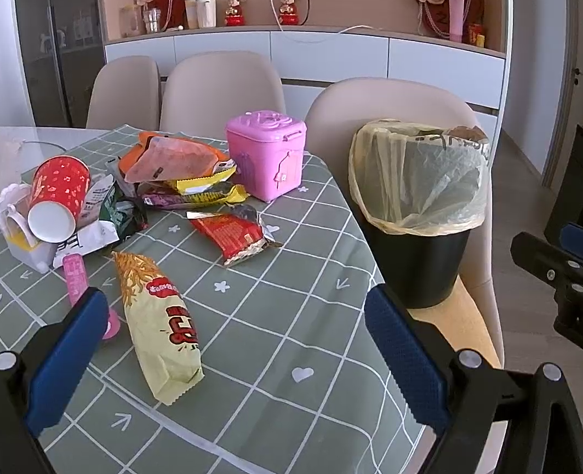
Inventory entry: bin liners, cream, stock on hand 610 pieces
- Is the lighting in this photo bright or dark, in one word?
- Bright
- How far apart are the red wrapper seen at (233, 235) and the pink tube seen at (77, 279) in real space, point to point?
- 154 millimetres
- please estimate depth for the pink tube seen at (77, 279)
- 256 millimetres
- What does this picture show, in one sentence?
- It shows a gripper's view of a table littered with wrappers and other items, next to a lined waste bin.
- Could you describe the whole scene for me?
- A grey table with a tile-like pattern holds crumpled snack wrappers, a red and white cup and a pink container. A black bin with a cream-coloured liner stands beside it, with beige chairs and a white cabinet behind. Dark gripper parts frame the view at the bottom and sides.
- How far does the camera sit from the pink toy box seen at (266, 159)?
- 374 millimetres
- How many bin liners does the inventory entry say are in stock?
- 610 pieces
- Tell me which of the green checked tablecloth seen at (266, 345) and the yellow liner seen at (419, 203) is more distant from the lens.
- the yellow liner
